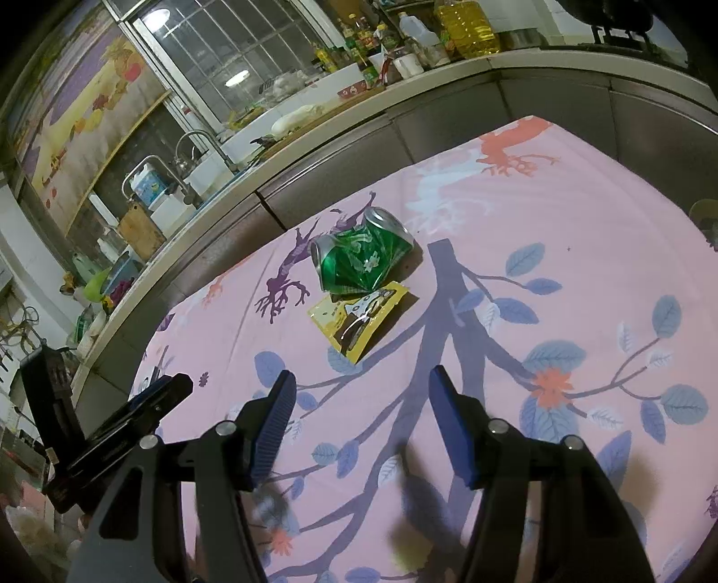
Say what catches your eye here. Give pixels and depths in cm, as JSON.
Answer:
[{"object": "can", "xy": [361, 263], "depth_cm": 25.5}]

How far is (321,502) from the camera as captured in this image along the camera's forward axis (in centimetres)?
16.6

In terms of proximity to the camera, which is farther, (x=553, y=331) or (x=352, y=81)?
(x=352, y=81)

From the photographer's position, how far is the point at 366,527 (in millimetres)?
141

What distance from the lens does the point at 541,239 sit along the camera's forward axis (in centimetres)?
19.9

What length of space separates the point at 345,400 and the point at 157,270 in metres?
0.75

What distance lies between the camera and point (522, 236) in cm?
21.4

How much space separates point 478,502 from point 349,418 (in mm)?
115

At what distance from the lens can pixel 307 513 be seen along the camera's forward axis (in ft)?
0.54

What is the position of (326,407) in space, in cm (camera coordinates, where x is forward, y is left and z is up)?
(21.6, 2.9, -8.4)

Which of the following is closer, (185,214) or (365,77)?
(365,77)

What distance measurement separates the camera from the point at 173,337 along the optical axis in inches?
21.11

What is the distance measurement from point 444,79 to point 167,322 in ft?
3.28

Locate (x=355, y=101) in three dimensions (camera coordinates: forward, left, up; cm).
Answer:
(58.6, 1.7, 54.7)

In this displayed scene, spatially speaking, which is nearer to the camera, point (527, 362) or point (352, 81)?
point (527, 362)

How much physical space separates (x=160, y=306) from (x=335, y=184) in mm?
661

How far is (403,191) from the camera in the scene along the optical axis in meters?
0.37

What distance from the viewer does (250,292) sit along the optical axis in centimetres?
42.3
